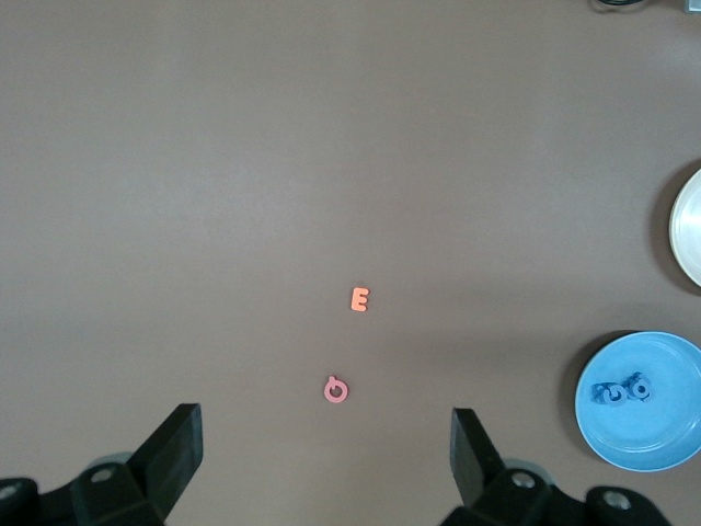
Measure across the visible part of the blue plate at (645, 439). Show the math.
True size ≈ 19.8 cm
Opposite edges: (637, 332), (637, 471)
Apparent size = 471 − 332 = 139 px
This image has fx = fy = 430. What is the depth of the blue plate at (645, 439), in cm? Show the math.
Depth = focal length × true size ÷ apparent size = 430 × 19.8 ÷ 139 = 61.3 cm
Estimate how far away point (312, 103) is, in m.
0.58
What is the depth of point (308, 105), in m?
0.58
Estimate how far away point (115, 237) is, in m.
0.59
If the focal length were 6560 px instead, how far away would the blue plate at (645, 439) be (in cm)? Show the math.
Depth = focal length × true size ÷ apparent size = 6560 × 19.8 ÷ 139 = 934.4 cm
